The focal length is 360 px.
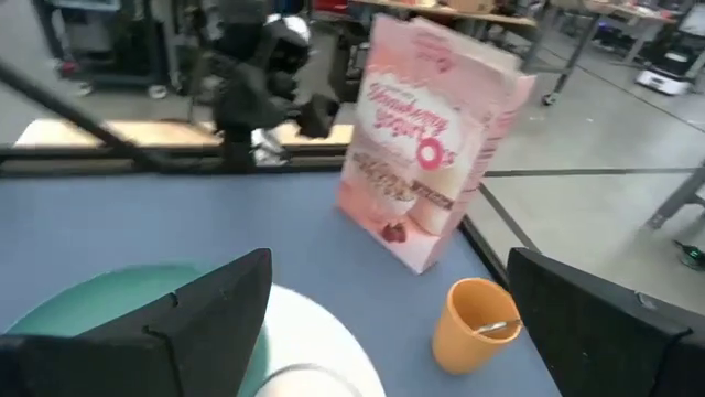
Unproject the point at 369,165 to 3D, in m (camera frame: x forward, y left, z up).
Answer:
(0.518, -0.021, 0.048)

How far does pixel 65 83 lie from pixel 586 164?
376.4 centimetres

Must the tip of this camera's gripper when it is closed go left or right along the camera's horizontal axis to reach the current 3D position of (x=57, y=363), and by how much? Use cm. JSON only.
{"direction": "left", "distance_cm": 4.3}

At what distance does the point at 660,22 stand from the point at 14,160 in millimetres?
6113

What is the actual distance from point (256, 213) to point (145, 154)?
0.204 metres

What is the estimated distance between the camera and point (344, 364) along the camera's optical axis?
39.4 centimetres

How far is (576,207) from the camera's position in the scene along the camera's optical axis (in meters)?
2.261

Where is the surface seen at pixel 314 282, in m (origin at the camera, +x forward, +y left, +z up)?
(0.475, 0.054, -0.112)

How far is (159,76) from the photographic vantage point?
8.216 ft

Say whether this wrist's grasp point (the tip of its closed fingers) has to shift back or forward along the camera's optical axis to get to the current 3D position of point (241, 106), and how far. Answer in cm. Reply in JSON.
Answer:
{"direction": "forward", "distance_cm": 26.5}

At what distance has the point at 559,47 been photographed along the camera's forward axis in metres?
4.331

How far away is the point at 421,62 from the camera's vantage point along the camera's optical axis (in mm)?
403

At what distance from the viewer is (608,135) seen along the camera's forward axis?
3.294 m

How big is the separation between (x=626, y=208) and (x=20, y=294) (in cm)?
294.0

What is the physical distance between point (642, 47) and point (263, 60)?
6.191m

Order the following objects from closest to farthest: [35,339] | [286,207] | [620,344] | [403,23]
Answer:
1. [35,339]
2. [620,344]
3. [403,23]
4. [286,207]

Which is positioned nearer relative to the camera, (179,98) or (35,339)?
(35,339)

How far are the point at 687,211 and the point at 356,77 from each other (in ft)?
8.382

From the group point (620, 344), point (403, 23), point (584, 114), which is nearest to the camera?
point (620, 344)

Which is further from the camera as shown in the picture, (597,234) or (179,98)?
(179,98)

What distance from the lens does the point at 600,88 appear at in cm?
439.8

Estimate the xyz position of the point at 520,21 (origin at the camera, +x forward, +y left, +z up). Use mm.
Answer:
(3087, -1454, 1557)

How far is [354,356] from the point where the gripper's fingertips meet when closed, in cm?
33.4

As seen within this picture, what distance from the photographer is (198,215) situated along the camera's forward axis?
0.528 m

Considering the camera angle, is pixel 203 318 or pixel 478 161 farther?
pixel 478 161

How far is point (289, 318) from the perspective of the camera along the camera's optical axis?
0.427 m

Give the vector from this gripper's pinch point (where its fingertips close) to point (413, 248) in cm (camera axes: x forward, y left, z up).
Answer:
(40.0, -7.4, -5.2)
